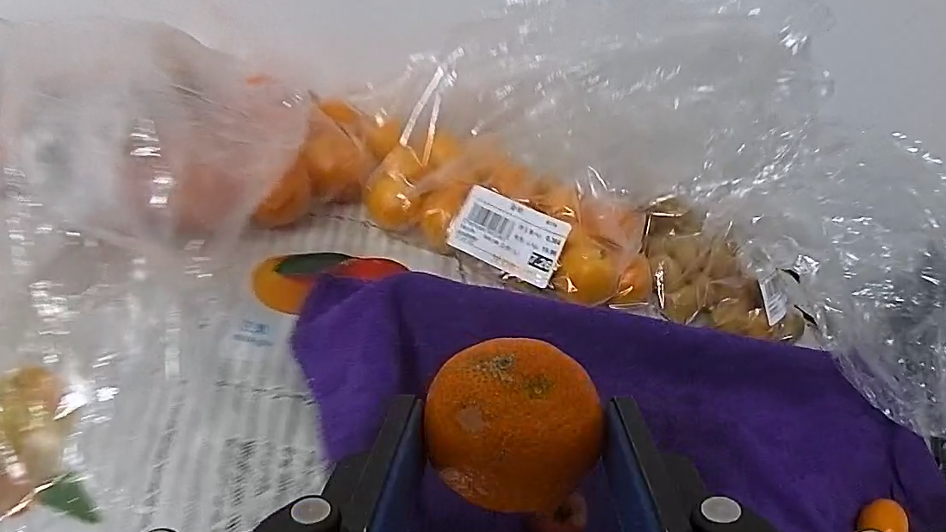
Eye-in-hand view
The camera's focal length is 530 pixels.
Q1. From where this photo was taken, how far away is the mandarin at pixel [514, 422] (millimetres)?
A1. It's 107 mm away.

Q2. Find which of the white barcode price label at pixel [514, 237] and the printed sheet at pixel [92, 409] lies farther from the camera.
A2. The more distant is the white barcode price label.

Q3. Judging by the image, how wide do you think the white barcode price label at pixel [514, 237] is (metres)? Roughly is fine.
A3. 0.04 m or so.

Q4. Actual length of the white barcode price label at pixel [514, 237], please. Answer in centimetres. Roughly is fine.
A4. I'd put the white barcode price label at pixel [514, 237] at 6 cm.

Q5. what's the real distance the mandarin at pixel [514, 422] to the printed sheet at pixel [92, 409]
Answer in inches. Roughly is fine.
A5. approx 7 in

